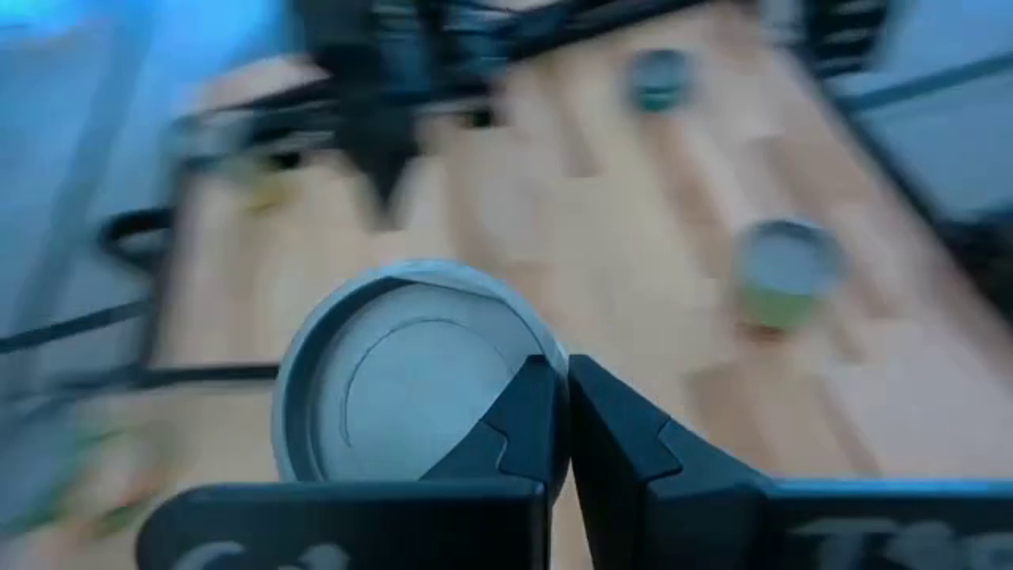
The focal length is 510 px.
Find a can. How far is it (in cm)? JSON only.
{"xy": [413, 345], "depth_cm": 11.9}
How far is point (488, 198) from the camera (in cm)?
53.2
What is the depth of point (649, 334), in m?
0.424
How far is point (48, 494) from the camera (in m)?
0.236
